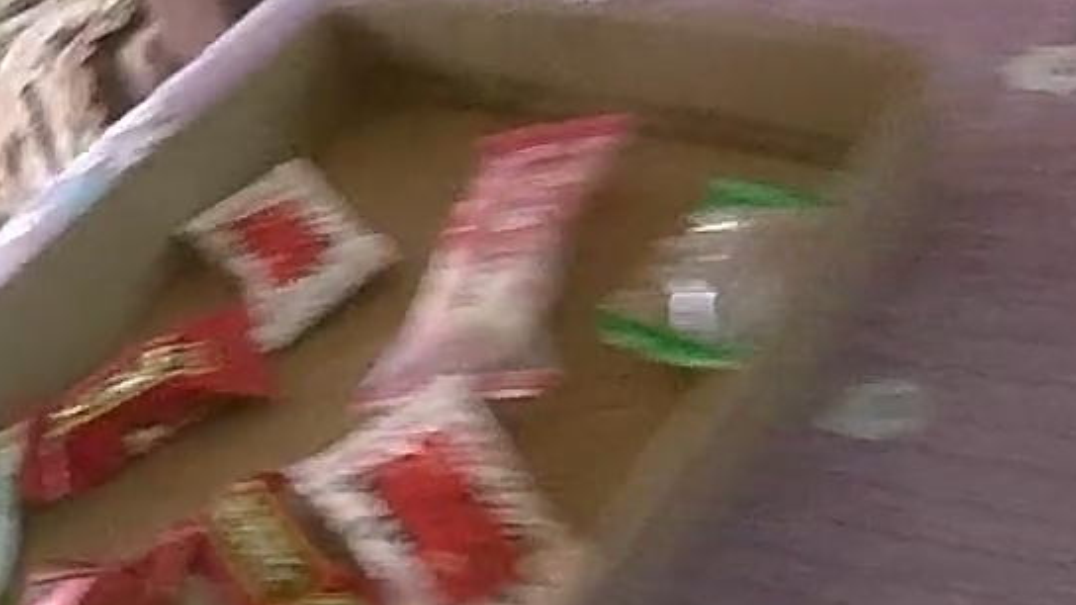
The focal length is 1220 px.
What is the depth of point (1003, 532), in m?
0.202
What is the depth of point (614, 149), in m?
0.310
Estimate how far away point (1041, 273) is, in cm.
23.9
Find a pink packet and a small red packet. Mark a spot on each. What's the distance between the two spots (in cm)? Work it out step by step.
Pink packet: pixel (485, 297), depth ~ 26.4 cm
Small red packet: pixel (198, 368), depth ~ 28.8 cm
Offset across the image ~ 7.1 cm
Depth offset = 28.8 - 26.4 = 2.4 cm
Total distance = sqrt(offset across the image**2 + depth offset**2) = sqrt(7.1**2 + 2.4**2) = 7.5 cm
